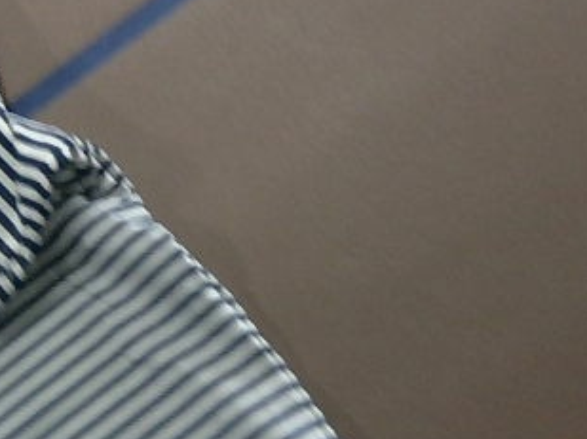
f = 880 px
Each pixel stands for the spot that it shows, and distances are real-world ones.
The distance of the spot at pixel (405, 31) from the spot at pixel (42, 306) is about 0.147 m.
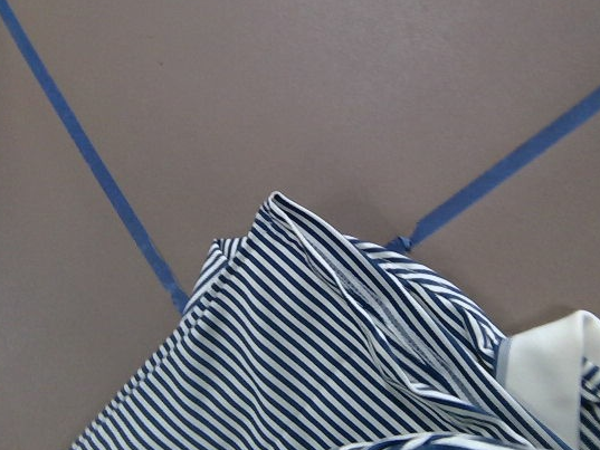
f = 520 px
The distance of the spot at pixel (297, 82) from the spot at pixel (161, 431) is about 0.219 m.
